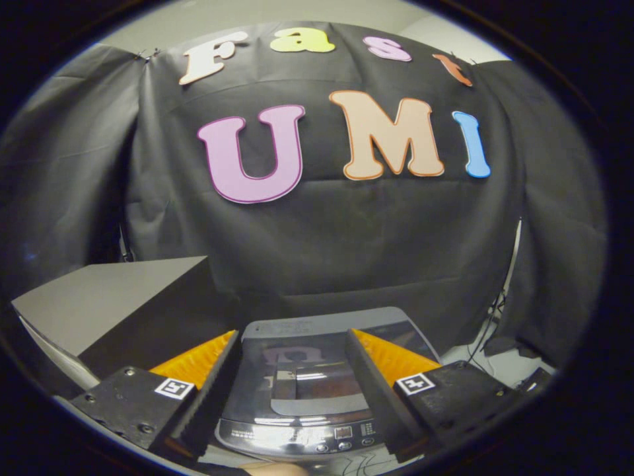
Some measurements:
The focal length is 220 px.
what's the real distance the surface at (378, 135) to the surface at (477, 307)
Answer: About 86.9 cm
What's the distance to the surface at (477, 307) from the camera position?
Answer: About 71.1 cm
depth of the surface at (421, 233)
Answer: About 58.9 cm
Depth of the surface at (248, 194) from the viewer?
Answer: About 55.2 cm
Is it the case that the surface at (408, 264) lies farther from the camera than the surface at (283, 121)? Answer yes or no.
Answer: Yes
Find the distance between the surface at (149, 120) and the camera.
Answer: About 43.8 cm
From the camera, how far is the surface at (378, 135)?
Answer: About 48.4 cm
